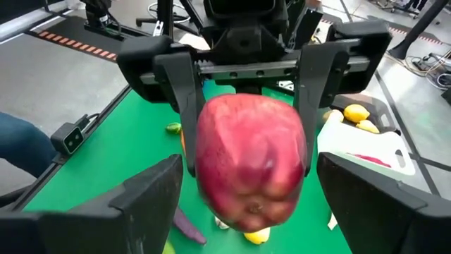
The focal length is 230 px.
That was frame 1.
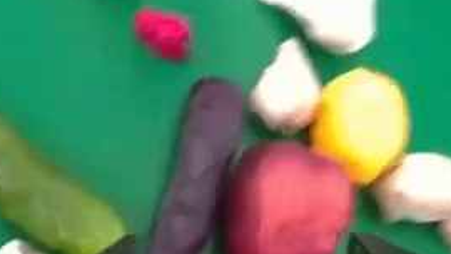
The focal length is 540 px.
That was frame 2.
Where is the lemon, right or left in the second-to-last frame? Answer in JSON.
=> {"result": "right"}
